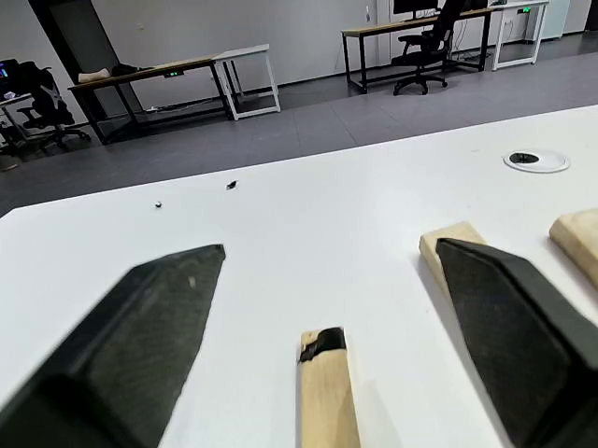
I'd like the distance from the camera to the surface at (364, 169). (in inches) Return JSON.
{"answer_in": 15.4}

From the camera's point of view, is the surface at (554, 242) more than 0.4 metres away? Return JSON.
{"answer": false}

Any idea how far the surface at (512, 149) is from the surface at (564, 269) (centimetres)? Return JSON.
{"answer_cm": 21.8}

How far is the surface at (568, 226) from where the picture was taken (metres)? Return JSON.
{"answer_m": 0.217}

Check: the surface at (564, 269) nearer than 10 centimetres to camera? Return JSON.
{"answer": false}

